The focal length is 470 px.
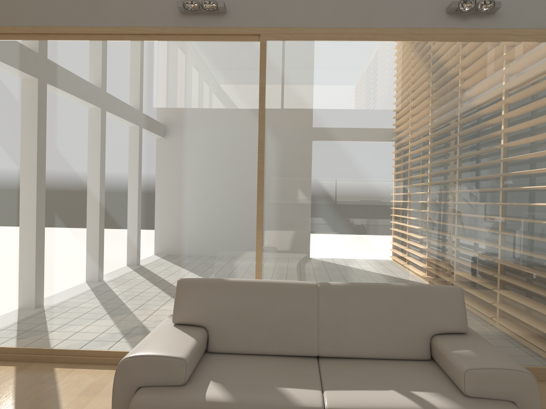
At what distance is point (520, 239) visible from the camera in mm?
3637

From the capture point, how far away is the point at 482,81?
3638 millimetres

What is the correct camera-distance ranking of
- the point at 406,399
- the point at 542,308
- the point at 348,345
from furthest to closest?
the point at 542,308, the point at 348,345, the point at 406,399

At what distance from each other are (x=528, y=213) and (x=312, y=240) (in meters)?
1.67

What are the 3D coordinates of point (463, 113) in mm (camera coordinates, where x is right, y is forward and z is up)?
(1470, 3646, 705)

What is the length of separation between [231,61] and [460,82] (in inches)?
70.4

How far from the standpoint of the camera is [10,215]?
3844mm

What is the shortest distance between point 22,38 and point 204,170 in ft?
6.00

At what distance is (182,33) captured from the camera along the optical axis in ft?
12.3

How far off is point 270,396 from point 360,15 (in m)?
2.86

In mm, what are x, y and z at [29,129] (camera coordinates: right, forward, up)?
(-1976, 3829, 611)

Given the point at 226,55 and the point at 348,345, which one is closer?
the point at 348,345

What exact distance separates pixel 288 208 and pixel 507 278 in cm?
178

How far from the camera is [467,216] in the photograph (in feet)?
12.0

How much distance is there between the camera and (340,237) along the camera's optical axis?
370 centimetres

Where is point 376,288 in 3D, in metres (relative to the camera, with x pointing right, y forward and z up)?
(0.63, 2.89, -0.51)

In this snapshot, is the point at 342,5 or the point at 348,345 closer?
the point at 348,345

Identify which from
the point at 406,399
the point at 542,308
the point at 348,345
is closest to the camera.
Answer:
the point at 406,399

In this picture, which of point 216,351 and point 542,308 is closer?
point 216,351

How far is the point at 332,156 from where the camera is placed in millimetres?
3694

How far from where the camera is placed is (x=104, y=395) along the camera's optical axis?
3198 millimetres

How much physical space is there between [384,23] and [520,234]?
6.36 ft

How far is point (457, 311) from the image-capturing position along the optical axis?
2.81 m
